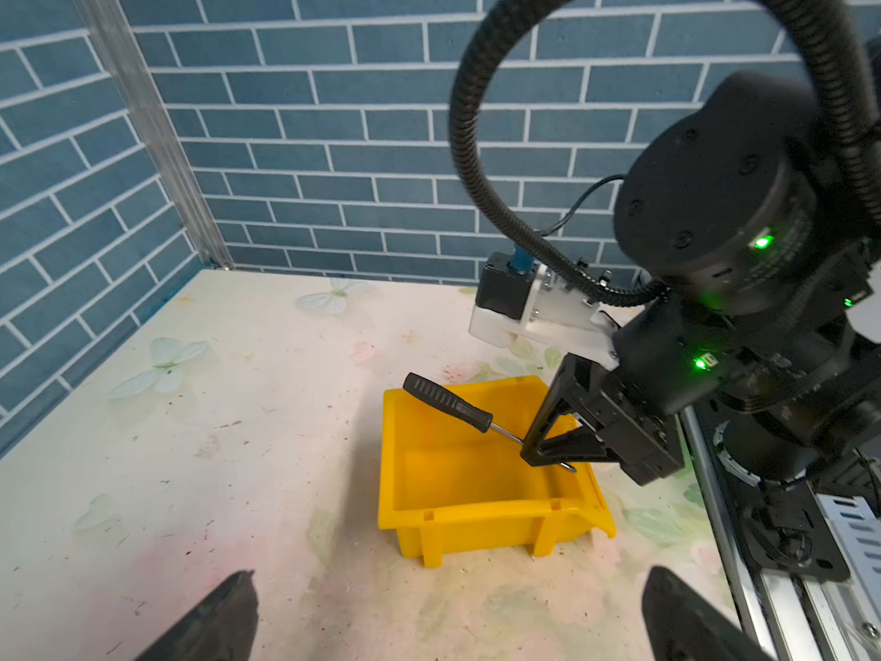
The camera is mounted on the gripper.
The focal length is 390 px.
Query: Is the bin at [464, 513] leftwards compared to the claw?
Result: No
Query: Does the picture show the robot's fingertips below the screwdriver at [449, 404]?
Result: Yes
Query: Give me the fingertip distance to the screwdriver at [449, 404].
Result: ~20.3 cm
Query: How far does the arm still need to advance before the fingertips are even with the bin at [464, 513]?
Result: ~13.3 cm
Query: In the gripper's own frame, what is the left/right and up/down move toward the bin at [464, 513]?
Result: Right by 1.3 cm and down by 12.8 cm
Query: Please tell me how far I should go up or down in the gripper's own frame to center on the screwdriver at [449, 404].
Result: Down by 8.0 cm
